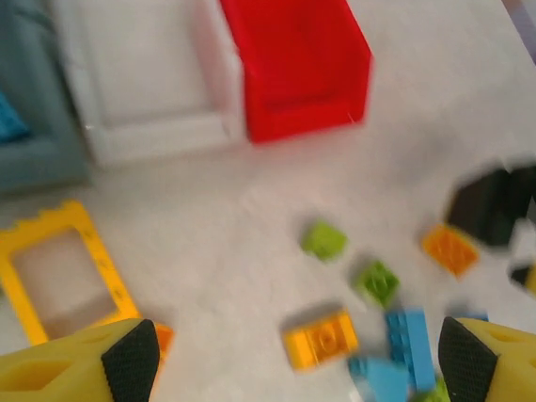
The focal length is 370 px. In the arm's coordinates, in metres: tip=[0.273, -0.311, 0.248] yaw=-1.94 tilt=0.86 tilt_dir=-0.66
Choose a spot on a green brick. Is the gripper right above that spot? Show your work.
Green brick: pixel (377, 282)
Where the gripper would land: (205, 339)
Error right in the picture ≈ 0.149 m
Error up in the picture ≈ 0.048 m
Picture right, in the arm's axes = (cos(yaw), sin(yaw)) = (cos(-1.94), sin(-1.94)) = (-0.361, -0.933)
Picture up, in the arm's axes = (-sin(yaw), cos(yaw)) = (0.933, -0.361)
Move = error right * picture right + error up * picture up = 0.149 * (-0.361, -0.933) + 0.048 * (0.933, -0.361) = (-0.009, -0.156) m
Goal = tip + move = (0.273, -0.311) + (-0.009, -0.156) = (0.264, -0.467) m
Distance to move = sqrt((-0.009)^2 + (-0.156)^2) = 0.156 m
Lined up (within 0.02 m)? 0.156 >= 0.02, so no
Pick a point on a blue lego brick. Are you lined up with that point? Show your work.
Blue lego brick: pixel (408, 334)
Where the gripper would land: (205, 339)
Error right in the picture ≈ 0.168 m
Error up in the picture ≈ 0.003 m
Picture right, in the arm's axes = (cos(yaw), sin(yaw)) = (cos(-1.94), sin(-1.94)) = (-0.361, -0.933)
Picture up, in the arm's axes = (-sin(yaw), cos(yaw)) = (0.933, -0.361)
Move = error right * picture right + error up * picture up = 0.168 * (-0.361, -0.933) + 0.003 * (0.933, -0.361) = (-0.058, -0.158) m
Goal = tip + move = (0.273, -0.311) + (-0.058, -0.158) = (0.215, -0.469) m
Distance to move = sqrt((-0.058)^2 + (-0.158)^2) = 0.168 m
Lined up (within 0.02 m)? 0.168 >= 0.02, so no
